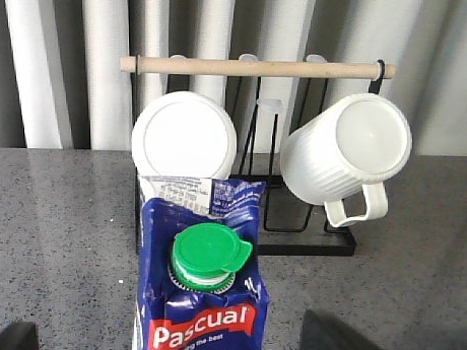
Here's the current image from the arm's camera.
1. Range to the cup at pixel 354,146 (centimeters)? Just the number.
41
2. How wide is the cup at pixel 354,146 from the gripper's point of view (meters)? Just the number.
0.11
